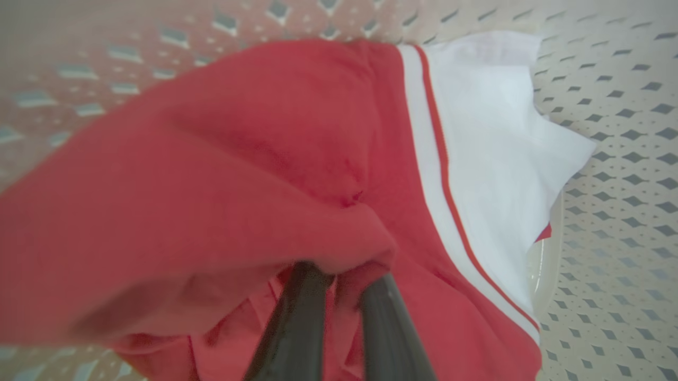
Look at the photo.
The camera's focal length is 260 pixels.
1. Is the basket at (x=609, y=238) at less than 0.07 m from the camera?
Nope
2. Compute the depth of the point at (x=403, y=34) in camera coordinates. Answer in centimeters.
Around 10.8 cm
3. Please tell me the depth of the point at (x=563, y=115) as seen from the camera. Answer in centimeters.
Around 15.0 cm
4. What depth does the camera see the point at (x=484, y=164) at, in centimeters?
Around 13.4 cm
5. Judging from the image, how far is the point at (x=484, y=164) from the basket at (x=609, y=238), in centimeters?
Around 9.5 cm
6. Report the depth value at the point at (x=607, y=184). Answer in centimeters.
Around 14.1 cm
